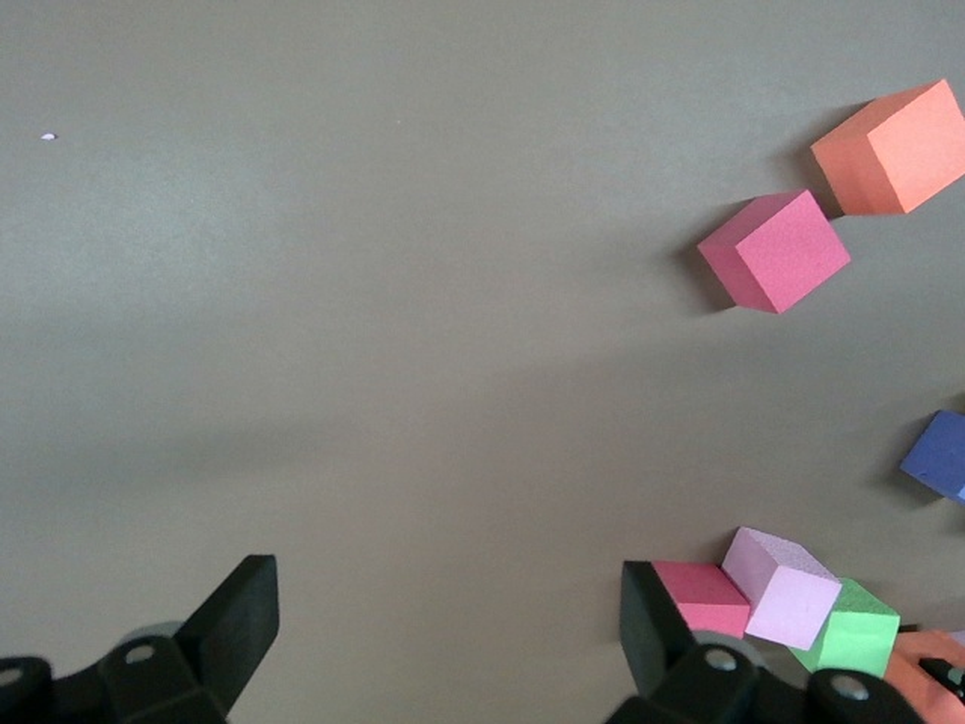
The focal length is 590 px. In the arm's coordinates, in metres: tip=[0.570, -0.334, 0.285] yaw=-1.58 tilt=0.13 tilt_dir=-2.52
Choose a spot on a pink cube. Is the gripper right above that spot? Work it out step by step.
Pink cube: at (712, 604)
Where the gripper would land: (443, 376)
Error right in the picture ≈ 0.201 m
Error up in the picture ≈ -0.176 m
Picture right, in the arm's axes = (cos(yaw), sin(yaw)) = (cos(-1.58), sin(-1.58)) = (-0.009, -1.000)
Picture up, in the arm's axes = (-sin(yaw), cos(yaw)) = (1.000, -0.009)
Move = error right × picture right + error up × picture up = 0.201 × (-0.009, -1.000) + (-0.176) × (1.000, -0.009) = (-0.178, -0.199) m
New position = tip + move = (0.570, -0.334) + (-0.178, -0.199) = (0.392, -0.533) m
Length of the move = √((-0.178)² + (-0.199)²) = 0.267 m
Lined up (within 0.02 m)? 0.267 ≥ 0.02, so no
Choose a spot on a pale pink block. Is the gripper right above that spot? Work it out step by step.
Pale pink block: at (792, 592)
Where the gripper would land: (443, 376)
Error right in the picture ≈ 0.264 m
Error up in the picture ≈ -0.169 m
Picture right, in the arm's axes = (cos(yaw), sin(yaw)) = (cos(-1.58), sin(-1.58)) = (-0.009, -1.000)
Picture up, in the arm's axes = (-sin(yaw), cos(yaw)) = (1.000, -0.009)
Move = error right × picture right + error up × picture up = 0.264 × (-0.009, -1.000) + (-0.169) × (1.000, -0.009) = (-0.171, -0.262) m
New position = tip + move = (0.570, -0.334) + (-0.171, -0.262) = (0.399, -0.596) m
Length of the move = √((-0.171)² + (-0.262)²) = 0.313 m
Lined up (within 0.02 m)? 0.313 ≥ 0.02, so no
